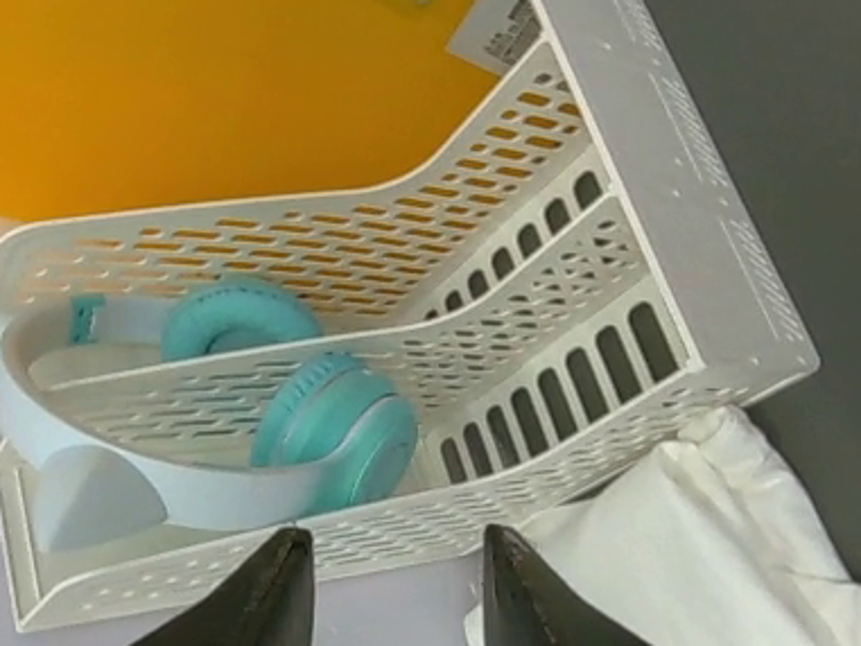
If the cloth located at column 706, row 545 swapped spots with whatever lies at the centre of the frame, would the centre item head right or left?
right

In the picture, is moving to the white lattice basket located at column 566, row 287 from the centre a move away from or towards the right edge?
towards

